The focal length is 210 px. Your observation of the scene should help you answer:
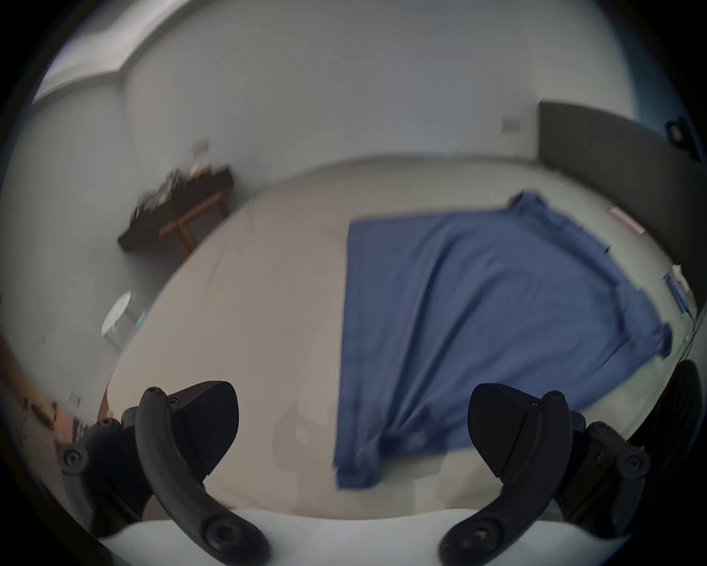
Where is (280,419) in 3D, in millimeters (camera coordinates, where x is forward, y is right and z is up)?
(195, -84, -153)

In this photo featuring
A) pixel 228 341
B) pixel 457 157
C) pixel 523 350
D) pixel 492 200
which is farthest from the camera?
pixel 457 157

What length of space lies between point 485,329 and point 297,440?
0.833ft

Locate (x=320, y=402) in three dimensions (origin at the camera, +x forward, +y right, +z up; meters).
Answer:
(0.207, -0.038, -0.131)

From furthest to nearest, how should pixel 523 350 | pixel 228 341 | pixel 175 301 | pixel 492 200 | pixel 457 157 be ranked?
1. pixel 457 157
2. pixel 492 200
3. pixel 175 301
4. pixel 228 341
5. pixel 523 350

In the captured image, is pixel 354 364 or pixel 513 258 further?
pixel 513 258

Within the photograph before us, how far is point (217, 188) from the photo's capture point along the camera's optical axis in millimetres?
1096

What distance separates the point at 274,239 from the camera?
21.01 inches

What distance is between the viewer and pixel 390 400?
0.188m

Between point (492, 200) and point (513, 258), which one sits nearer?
point (513, 258)

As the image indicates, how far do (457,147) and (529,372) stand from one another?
1425mm

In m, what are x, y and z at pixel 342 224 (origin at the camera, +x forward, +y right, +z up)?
(0.519, -0.029, 0.152)

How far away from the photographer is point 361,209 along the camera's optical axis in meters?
0.576

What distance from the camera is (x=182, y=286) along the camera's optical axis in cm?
47.0

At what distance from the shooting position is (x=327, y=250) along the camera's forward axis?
435mm

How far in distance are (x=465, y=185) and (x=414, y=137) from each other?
71.3cm

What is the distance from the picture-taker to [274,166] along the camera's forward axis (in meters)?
1.212

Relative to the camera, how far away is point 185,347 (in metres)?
0.299

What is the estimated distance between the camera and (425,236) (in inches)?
16.02

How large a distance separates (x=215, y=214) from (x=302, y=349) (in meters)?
1.368

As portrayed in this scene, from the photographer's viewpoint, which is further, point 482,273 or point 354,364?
point 482,273

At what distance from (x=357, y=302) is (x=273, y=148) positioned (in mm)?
1341

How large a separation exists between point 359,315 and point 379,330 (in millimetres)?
39
